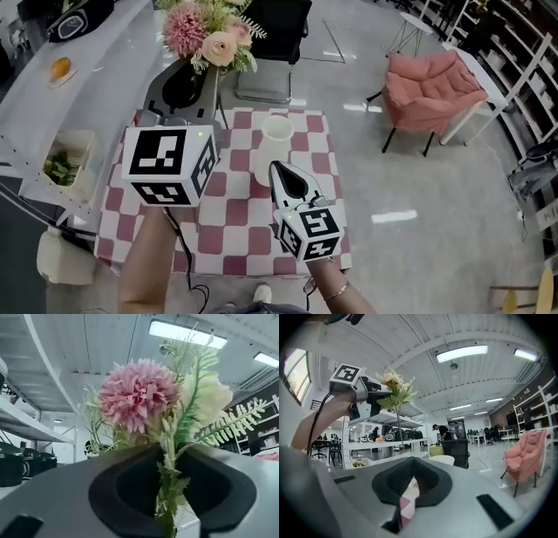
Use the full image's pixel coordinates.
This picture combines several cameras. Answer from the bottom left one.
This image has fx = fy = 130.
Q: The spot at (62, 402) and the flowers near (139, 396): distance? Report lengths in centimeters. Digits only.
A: 168.0
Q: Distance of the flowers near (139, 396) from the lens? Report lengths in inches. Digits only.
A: 3.8
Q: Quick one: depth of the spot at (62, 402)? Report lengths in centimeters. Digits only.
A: 149.2
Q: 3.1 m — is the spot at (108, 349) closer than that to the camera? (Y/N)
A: Y
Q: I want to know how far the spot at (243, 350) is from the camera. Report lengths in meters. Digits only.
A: 1.876
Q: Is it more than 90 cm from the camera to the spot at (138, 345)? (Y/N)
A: Y
